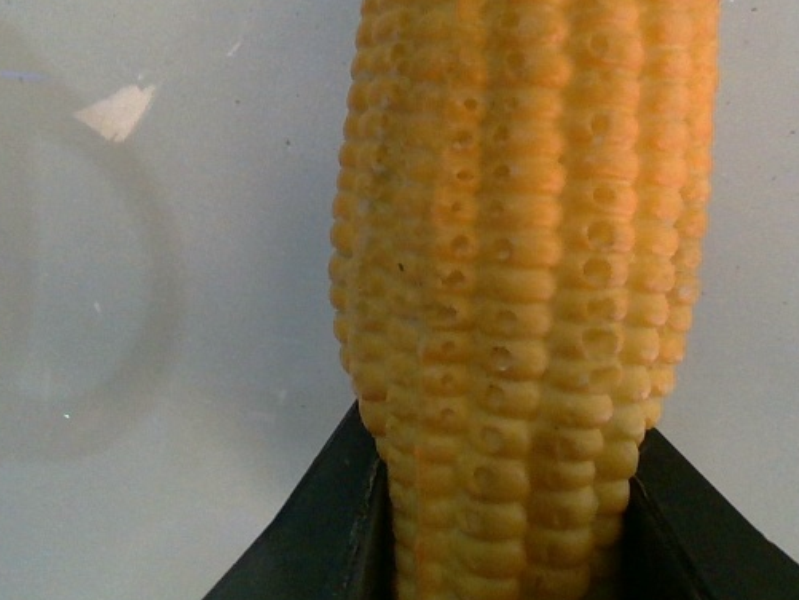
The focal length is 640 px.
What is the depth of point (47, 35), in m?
0.122
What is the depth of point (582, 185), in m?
0.062
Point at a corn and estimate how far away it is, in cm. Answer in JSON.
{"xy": [519, 206], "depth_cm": 6.2}
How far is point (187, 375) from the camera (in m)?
0.129
